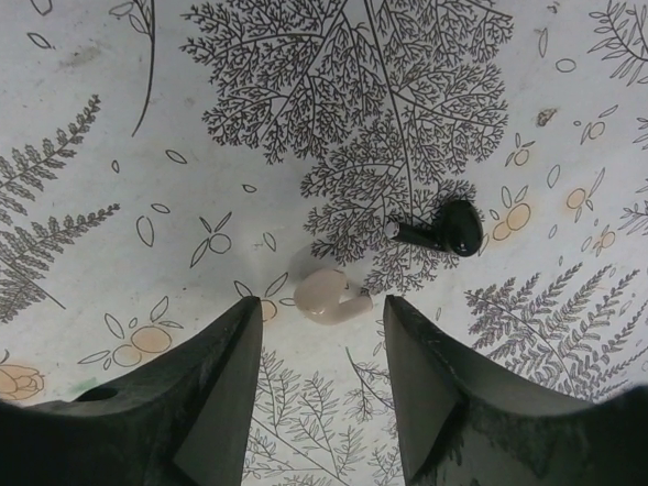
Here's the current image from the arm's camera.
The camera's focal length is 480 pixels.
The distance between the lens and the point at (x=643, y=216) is 191 mm.
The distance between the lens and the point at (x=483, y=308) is 194 mm.
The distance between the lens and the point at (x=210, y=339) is 103 mm.
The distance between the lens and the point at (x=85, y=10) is 99 mm.
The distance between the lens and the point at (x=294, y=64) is 117 mm.
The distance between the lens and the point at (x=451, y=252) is 155 mm.
